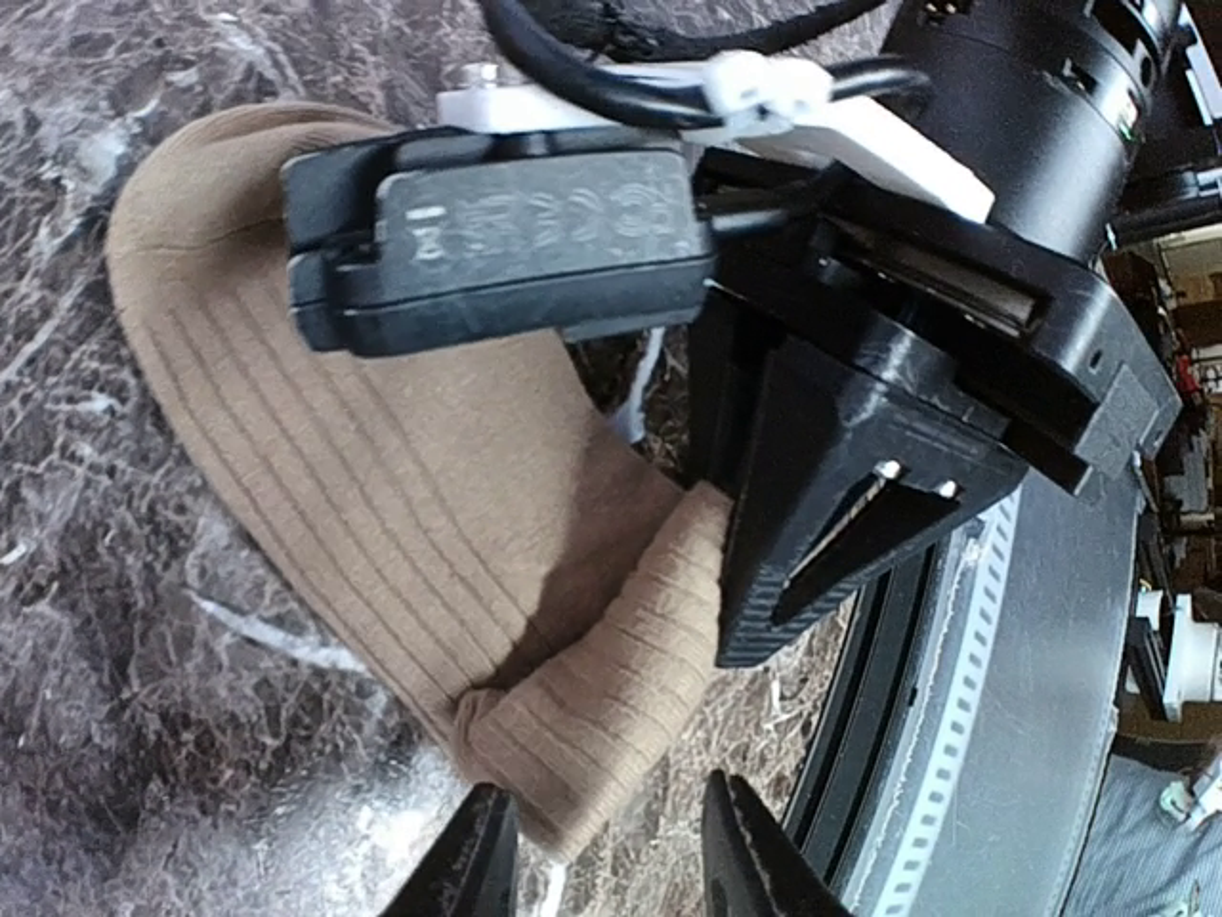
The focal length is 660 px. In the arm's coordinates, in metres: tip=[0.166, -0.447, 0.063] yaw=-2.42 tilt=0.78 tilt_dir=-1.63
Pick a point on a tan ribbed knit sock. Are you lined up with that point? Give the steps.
Tan ribbed knit sock: pixel (447, 501)
Going straight down, the gripper lands at: (517, 755)
Error right in the picture ≈ -0.007 m
Error up in the picture ≈ 0.050 m
Picture right, in the arm's axes = (cos(yaw), sin(yaw)) = (cos(-2.42), sin(-2.42)) = (-0.751, -0.661)
Picture up, in the arm's axes = (-sin(yaw), cos(yaw)) = (0.661, -0.751)
Move = error right × picture right + error up × picture up = -0.007 × (-0.751, -0.661) + 0.050 × (0.661, -0.751) = (0.038, -0.033) m
Target = tip + move = (0.166, -0.447) + (0.038, -0.033) = (0.204, -0.480) m
Length of the move = √(0.038² + (-0.033)²) = 0.050 m
Lined up (within 0.02 m)? 0.050 ≥ 0.02, so no
